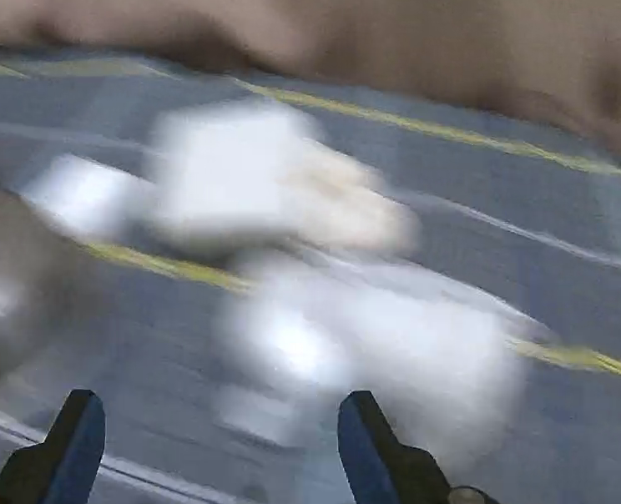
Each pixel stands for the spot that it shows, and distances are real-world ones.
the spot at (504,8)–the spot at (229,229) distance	30.8 cm
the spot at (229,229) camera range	23.2 cm
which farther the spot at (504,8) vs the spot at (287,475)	The spot at (504,8)
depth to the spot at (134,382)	18.8 cm
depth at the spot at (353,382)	17.1 cm
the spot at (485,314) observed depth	17.8 cm
